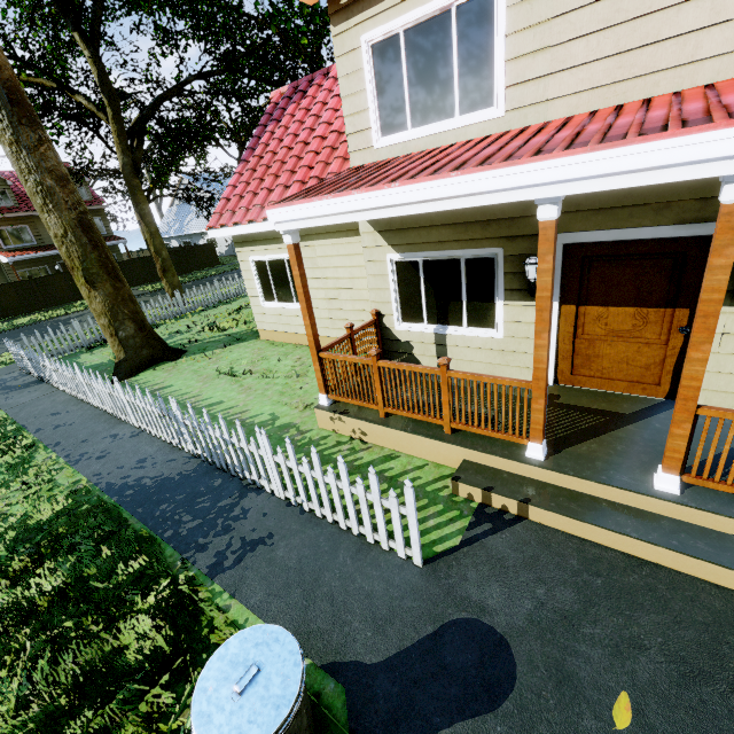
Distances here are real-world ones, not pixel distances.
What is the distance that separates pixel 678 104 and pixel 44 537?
8571 millimetres

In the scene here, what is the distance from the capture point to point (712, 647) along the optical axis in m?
2.79

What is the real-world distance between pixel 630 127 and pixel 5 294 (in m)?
32.7

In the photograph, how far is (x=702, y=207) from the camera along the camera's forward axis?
13.0ft

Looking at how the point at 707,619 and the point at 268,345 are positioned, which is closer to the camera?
the point at 707,619

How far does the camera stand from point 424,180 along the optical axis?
3.52m

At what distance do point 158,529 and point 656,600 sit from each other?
543 cm

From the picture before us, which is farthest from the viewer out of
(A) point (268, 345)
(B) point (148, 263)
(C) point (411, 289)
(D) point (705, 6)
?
(B) point (148, 263)

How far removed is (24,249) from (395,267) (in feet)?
111

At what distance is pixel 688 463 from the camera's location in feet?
12.7

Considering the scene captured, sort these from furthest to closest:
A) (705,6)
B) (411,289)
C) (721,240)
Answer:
(411,289)
(705,6)
(721,240)

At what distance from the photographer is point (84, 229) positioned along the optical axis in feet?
30.3

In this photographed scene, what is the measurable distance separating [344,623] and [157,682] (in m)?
1.62

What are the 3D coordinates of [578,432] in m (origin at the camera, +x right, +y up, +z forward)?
(2.63, -0.82, 4.56)

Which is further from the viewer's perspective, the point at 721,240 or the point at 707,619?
the point at 707,619

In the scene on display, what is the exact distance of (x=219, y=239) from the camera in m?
39.8

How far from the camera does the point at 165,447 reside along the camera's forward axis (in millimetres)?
6570

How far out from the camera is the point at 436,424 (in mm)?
5160

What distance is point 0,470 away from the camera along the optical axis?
261 inches

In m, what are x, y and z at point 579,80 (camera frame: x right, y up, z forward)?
(2.38, 3.19, 4.10)

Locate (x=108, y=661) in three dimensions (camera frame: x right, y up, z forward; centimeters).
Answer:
(-234, -266, 332)

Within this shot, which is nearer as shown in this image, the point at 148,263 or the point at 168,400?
the point at 168,400

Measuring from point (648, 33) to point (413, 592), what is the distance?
5988mm
